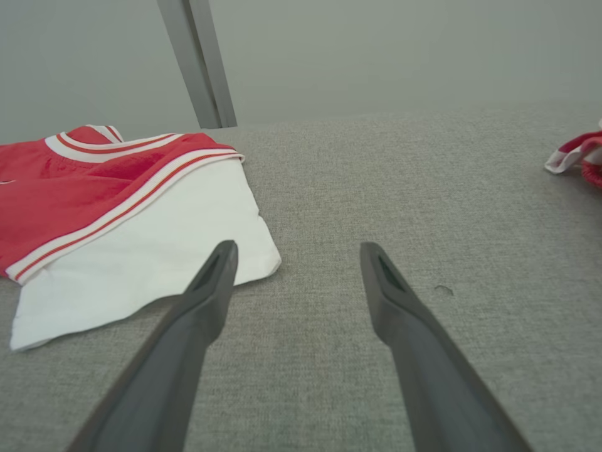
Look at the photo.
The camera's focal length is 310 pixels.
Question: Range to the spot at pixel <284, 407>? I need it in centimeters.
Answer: 11.4

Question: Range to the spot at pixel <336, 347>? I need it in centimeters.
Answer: 12.9

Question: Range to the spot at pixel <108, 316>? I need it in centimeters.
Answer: 14.4

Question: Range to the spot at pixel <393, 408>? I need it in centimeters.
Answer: 11.2

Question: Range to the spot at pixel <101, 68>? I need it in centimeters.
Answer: 52.7

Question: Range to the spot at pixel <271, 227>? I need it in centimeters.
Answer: 18.3

